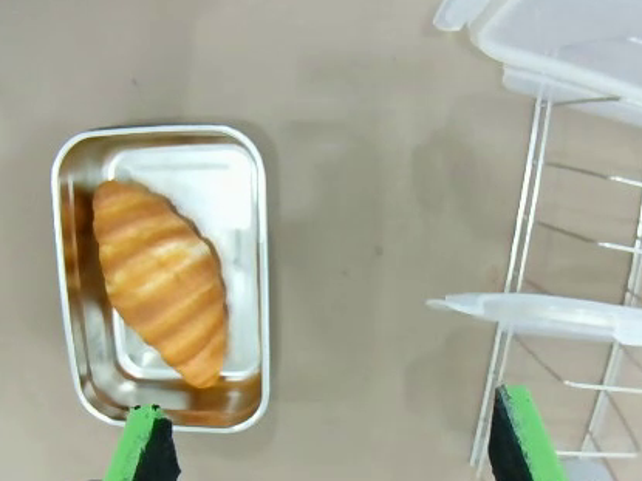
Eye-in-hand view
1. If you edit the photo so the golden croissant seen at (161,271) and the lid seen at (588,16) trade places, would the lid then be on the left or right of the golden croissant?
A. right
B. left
B
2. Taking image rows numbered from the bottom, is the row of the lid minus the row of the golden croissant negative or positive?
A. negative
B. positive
B
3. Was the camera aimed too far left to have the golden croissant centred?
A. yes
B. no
B
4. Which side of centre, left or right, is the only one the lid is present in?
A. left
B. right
B
